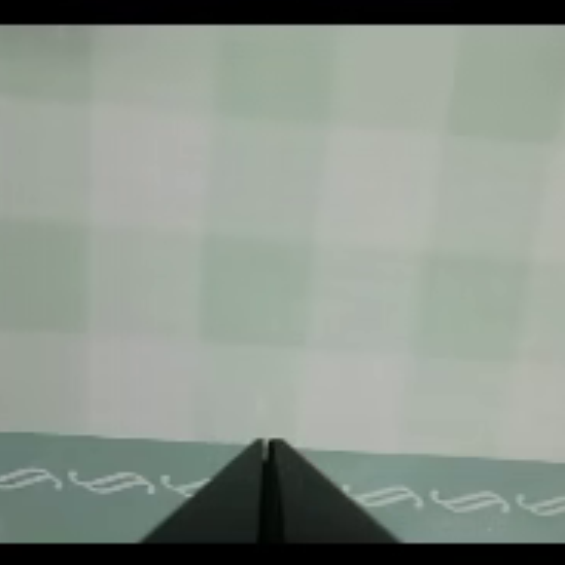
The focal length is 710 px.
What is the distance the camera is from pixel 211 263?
0.262 meters

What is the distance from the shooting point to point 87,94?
0.244m

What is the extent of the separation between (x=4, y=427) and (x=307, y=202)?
14.5cm

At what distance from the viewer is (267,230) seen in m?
0.261

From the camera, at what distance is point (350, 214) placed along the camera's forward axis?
0.263 metres

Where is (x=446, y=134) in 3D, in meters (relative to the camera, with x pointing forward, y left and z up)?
(0.259, -0.059, 0.053)

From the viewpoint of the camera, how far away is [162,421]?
275 millimetres

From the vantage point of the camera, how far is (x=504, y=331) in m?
0.279

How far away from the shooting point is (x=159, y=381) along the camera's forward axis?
0.271 metres

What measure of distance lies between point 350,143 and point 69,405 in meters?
0.145

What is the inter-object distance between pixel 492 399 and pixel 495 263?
56 millimetres

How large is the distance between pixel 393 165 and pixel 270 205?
4.7 centimetres

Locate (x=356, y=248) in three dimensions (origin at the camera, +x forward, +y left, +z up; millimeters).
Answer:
(266, -28, 13)

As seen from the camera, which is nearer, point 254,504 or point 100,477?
point 254,504

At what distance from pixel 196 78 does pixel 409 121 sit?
0.077 metres

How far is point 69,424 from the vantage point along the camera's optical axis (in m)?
0.271

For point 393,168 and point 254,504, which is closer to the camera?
point 254,504

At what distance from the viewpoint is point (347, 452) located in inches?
11.24

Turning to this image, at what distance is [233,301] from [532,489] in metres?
0.150

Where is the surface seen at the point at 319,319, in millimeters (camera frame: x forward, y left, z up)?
(271, -14, -14)

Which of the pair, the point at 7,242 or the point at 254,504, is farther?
the point at 7,242
